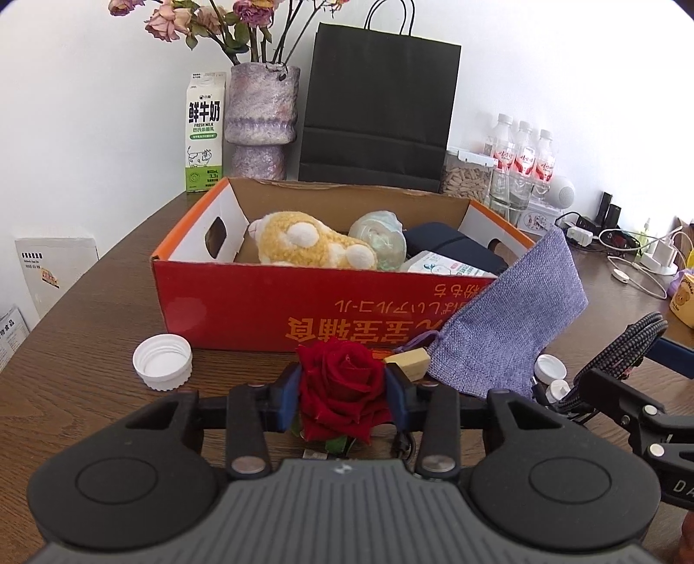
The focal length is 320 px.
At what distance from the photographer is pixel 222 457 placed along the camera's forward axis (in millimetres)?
151

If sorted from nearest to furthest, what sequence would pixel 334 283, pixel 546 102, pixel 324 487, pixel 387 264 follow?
pixel 324 487 → pixel 334 283 → pixel 387 264 → pixel 546 102

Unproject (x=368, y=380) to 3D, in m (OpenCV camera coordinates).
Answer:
(0.011, 0.040, 0.141)

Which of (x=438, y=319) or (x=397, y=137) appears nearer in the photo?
(x=438, y=319)

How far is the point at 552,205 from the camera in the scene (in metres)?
0.659

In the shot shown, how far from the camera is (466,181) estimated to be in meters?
0.570

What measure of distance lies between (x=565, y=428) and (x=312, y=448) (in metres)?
0.135

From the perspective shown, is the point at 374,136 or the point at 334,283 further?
the point at 374,136

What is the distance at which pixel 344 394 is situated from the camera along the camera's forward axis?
13.7cm

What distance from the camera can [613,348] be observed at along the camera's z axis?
4.95 inches

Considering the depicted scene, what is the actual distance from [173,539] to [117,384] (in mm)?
193

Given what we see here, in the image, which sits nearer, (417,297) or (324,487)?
(324,487)

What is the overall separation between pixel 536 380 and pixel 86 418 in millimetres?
333

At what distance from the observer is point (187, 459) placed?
2.20 inches

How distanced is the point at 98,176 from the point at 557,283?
92.6 centimetres

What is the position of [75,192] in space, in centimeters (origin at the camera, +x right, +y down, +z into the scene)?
(-72.5, -26.4, 61.8)

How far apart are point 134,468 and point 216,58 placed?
72.8cm

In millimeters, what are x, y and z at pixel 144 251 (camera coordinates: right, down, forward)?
(-245, -48, 341)

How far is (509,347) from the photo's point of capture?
237mm

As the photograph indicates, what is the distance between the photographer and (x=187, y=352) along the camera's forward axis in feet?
0.632

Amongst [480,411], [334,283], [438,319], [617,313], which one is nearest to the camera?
[480,411]

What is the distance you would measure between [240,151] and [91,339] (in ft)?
1.434

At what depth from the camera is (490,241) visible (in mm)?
371
